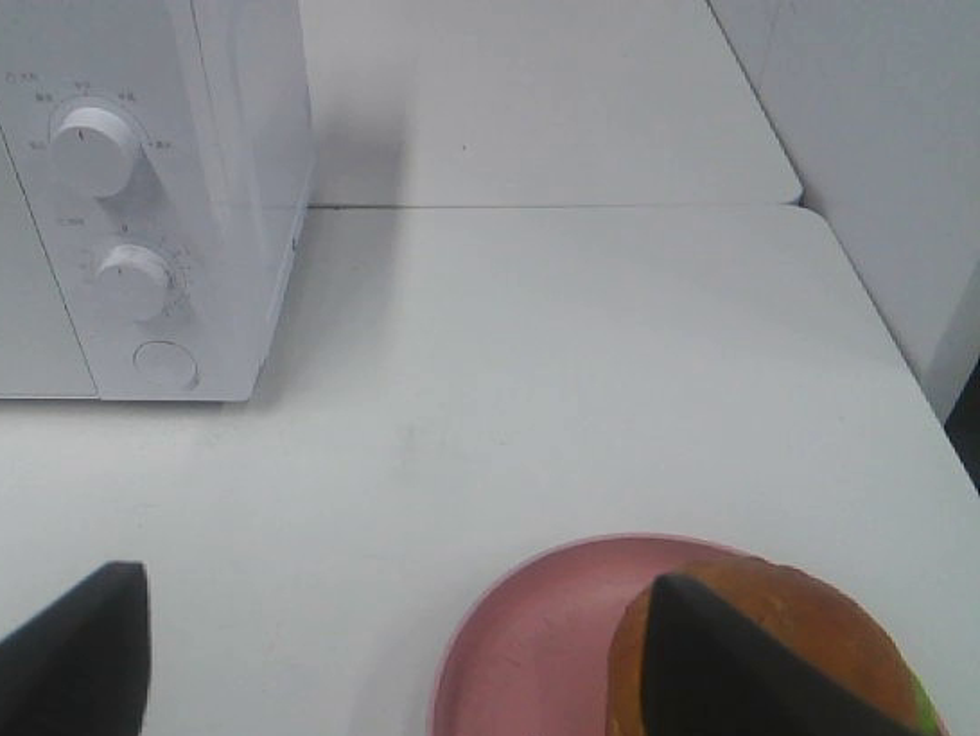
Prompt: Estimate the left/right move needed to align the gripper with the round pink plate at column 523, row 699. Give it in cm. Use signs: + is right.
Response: 5.7

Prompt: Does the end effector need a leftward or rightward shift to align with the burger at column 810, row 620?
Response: right

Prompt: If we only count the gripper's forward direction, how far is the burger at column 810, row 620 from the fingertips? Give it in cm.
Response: 15.5

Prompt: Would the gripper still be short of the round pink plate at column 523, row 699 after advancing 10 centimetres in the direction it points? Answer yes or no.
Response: Yes.

